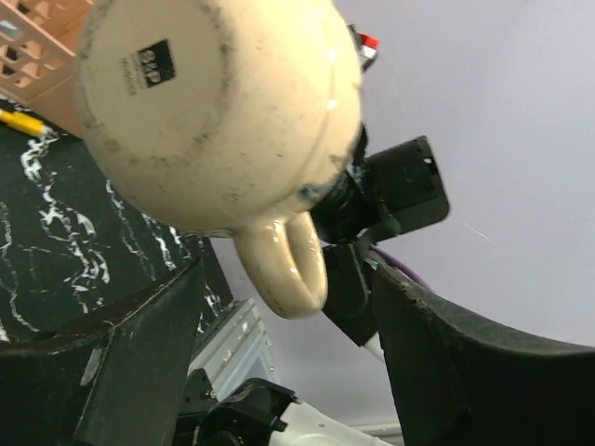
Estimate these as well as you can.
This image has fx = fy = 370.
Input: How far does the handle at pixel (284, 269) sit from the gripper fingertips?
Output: ~2.5cm
